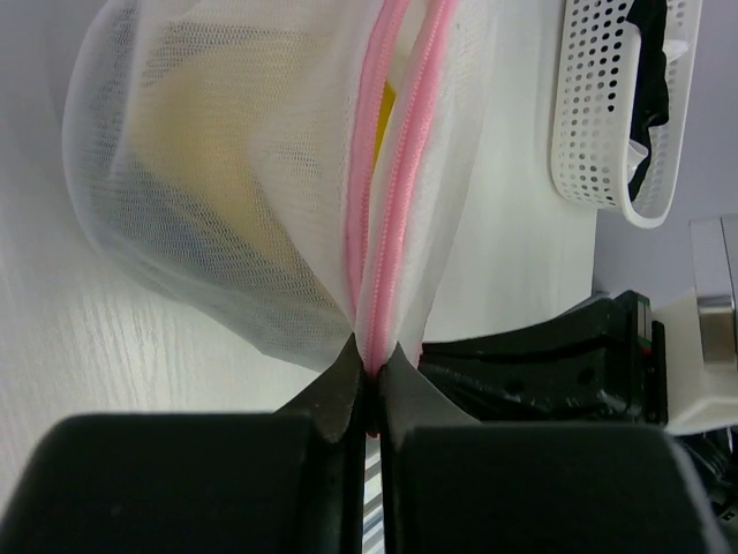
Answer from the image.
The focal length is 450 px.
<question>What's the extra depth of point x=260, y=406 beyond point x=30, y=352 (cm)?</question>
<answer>About 8.7 centimetres.</answer>
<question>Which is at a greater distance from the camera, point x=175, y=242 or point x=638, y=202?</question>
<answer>Point x=638, y=202.</answer>
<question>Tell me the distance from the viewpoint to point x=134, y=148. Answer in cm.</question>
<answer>About 18.9 centimetres.</answer>
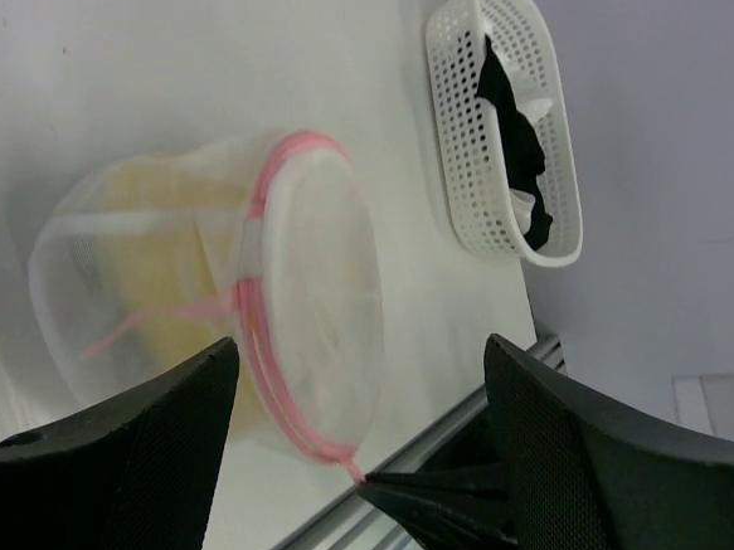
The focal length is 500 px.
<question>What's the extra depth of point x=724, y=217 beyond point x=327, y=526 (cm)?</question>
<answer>About 23.8 centimetres.</answer>
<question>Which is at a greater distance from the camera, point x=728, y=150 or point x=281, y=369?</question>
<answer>Point x=728, y=150.</answer>
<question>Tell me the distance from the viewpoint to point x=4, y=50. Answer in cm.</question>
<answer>About 26.3 centimetres.</answer>
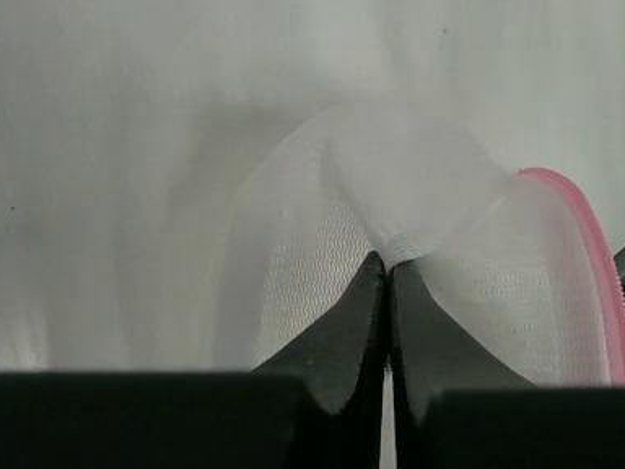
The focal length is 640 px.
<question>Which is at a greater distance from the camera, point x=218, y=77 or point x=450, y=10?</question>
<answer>Point x=450, y=10.</answer>
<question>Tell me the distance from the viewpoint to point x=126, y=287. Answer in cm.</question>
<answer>About 18.1 centimetres.</answer>
